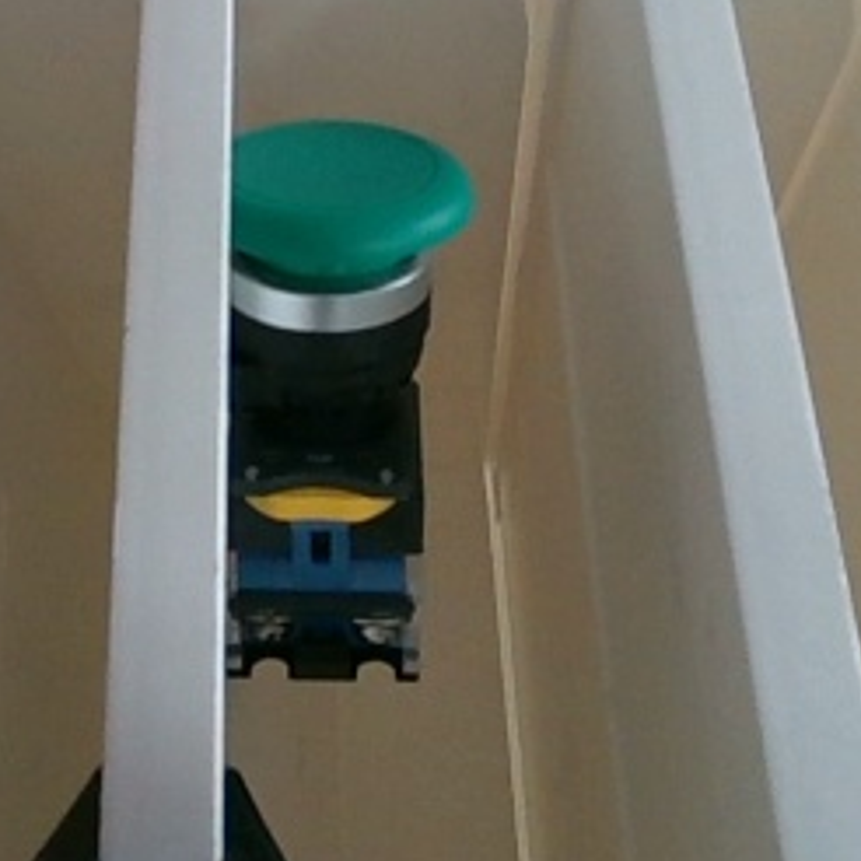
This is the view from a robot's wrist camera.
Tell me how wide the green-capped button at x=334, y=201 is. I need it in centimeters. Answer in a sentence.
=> For the green-capped button at x=334, y=201, the width is 3.1 centimeters.
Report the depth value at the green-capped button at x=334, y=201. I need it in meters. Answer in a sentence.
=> Relative to the camera, the green-capped button at x=334, y=201 sits at a depth of 0.173 meters.
